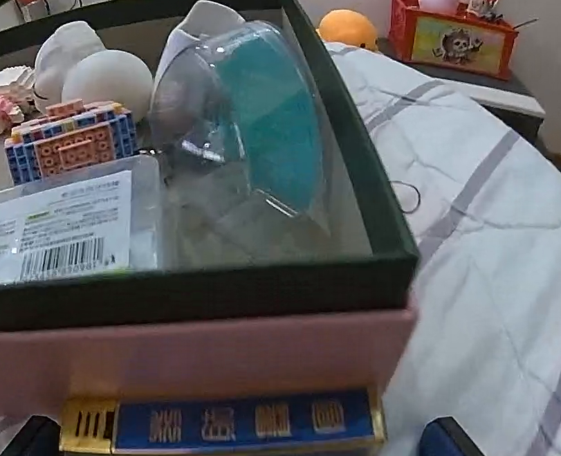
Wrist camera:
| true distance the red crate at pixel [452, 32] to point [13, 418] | 118.4cm. |
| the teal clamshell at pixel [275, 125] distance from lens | 12.9cm. |
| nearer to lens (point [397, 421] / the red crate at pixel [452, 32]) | Point [397, 421]. |
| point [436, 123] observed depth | 21.1cm. |
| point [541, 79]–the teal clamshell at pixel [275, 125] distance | 151.6cm. |
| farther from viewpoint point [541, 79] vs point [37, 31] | Point [541, 79]. |
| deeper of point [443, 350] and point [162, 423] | Point [443, 350]. |
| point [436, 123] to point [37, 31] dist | 25.1cm. |
